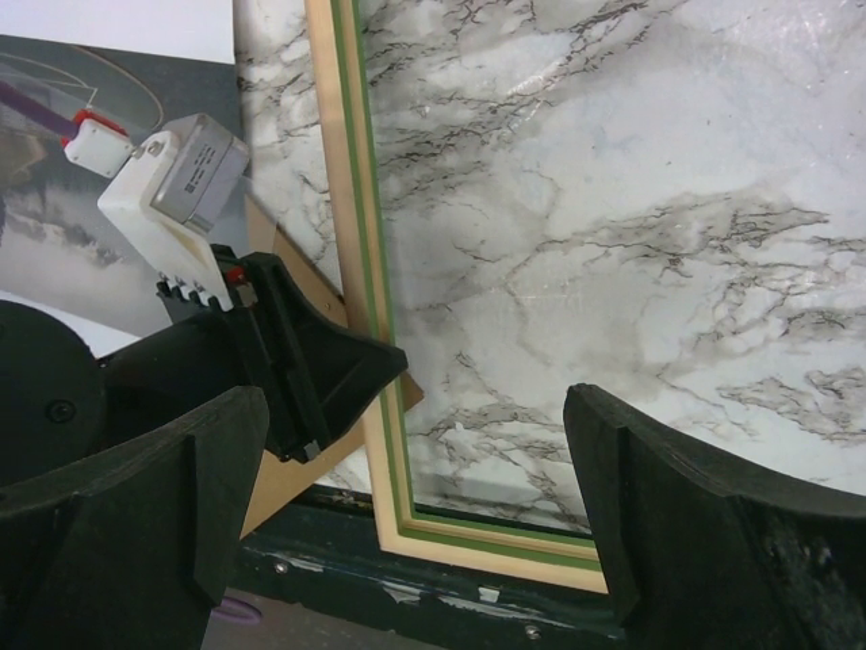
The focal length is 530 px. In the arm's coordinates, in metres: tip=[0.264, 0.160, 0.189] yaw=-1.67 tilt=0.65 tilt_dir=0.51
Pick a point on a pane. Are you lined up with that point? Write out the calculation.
Pane: at (620, 183)
Going straight down, the gripper lands at: (549, 262)
Gap right in the image ≈ 0.035 m
Gap up in the image ≈ 0.045 m
Image right, in the arm's axes = (cos(yaw), sin(yaw)) = (cos(-1.67), sin(-1.67)) = (-0.099, -0.995)
Image up, in the arm's axes = (-sin(yaw), cos(yaw)) = (0.995, -0.099)
Move = gap right * image right + gap up * image up = 0.035 * (-0.099, -0.995) + 0.045 * (0.995, -0.099) = (0.041, -0.039) m
Target = tip + move = (0.264, 0.160) + (0.041, -0.039) = (0.305, 0.121) m
Length of the move = sqrt(0.041^2 + (-0.039)^2) = 0.057 m
Lined up (within 0.02 m)? 0.057 >= 0.02, so no
